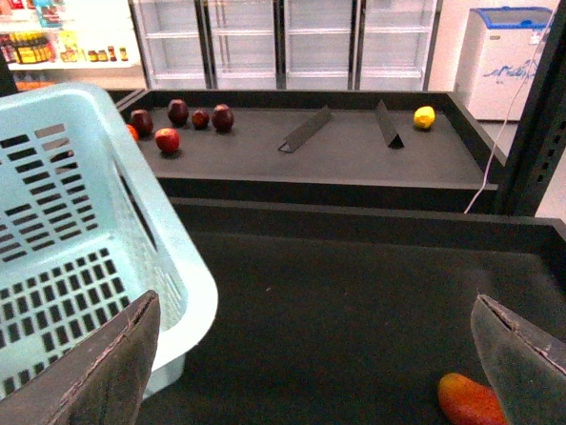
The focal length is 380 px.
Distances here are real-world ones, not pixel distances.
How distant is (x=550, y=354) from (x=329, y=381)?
1.666ft

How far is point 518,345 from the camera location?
8.0cm

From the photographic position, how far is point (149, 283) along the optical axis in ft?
1.233

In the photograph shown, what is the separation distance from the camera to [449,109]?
1344mm

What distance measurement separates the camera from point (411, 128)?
1.304 meters

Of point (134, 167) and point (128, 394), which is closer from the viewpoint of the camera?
point (128, 394)

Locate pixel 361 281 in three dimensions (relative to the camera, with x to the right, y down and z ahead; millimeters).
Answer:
(147, 129, 707)

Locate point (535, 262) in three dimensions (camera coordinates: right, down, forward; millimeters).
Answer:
(500, 99, 739)

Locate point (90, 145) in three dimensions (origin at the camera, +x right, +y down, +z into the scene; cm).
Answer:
(-19.2, -6.7, 37.7)

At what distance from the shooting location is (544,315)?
628 millimetres

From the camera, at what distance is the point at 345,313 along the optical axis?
25.28 inches

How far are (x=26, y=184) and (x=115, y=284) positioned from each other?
5.69 inches

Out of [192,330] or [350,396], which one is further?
[350,396]

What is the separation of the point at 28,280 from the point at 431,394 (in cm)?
52.4

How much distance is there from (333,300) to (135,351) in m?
0.610

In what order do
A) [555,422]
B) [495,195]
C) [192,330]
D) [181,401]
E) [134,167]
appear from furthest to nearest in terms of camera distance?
[495,195] > [181,401] > [134,167] > [192,330] > [555,422]

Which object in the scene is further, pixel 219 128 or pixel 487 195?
pixel 219 128

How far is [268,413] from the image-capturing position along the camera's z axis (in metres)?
0.496

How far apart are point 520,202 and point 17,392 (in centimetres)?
86.6

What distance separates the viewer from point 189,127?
4.508 ft

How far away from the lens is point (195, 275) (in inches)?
9.12

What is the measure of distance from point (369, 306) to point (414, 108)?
40.21 inches

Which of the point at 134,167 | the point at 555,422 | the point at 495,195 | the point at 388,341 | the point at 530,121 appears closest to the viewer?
the point at 555,422
